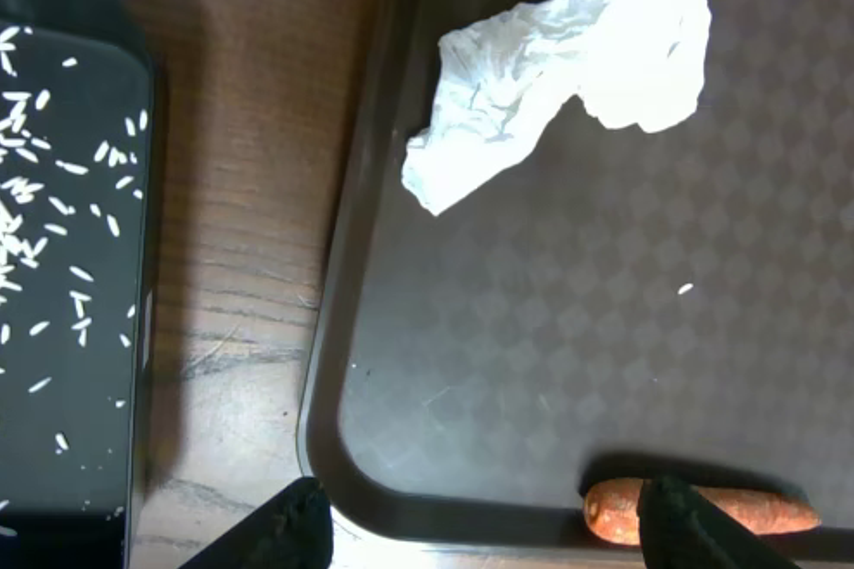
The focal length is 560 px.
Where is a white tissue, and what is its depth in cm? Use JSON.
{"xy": [602, 47], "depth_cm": 17.5}
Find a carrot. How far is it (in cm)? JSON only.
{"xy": [766, 512], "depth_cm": 25.3}
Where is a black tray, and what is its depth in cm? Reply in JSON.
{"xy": [524, 374], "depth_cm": 22.9}
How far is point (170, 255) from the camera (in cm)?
19.0
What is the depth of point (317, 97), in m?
0.192
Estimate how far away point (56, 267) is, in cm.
17.9
